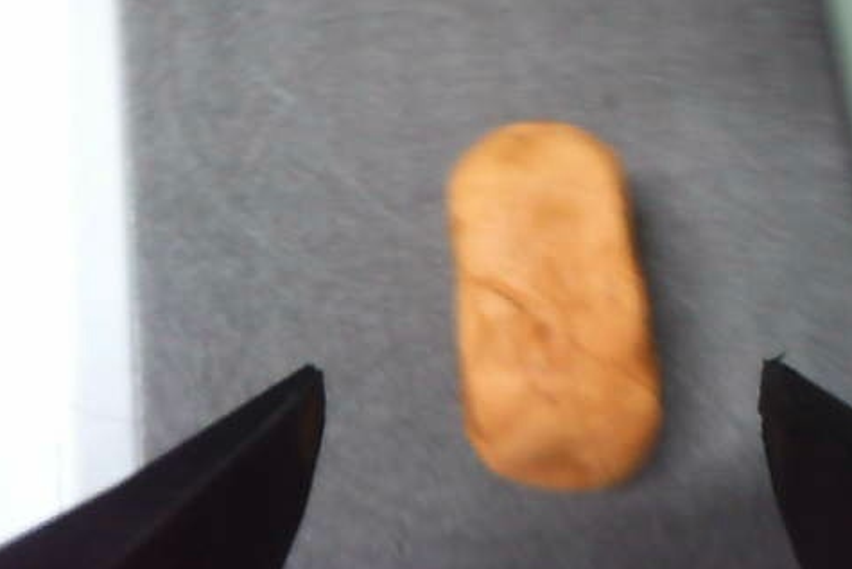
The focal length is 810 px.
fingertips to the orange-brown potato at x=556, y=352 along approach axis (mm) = 62
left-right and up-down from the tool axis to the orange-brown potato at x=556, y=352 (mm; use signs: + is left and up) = [-3, -32]
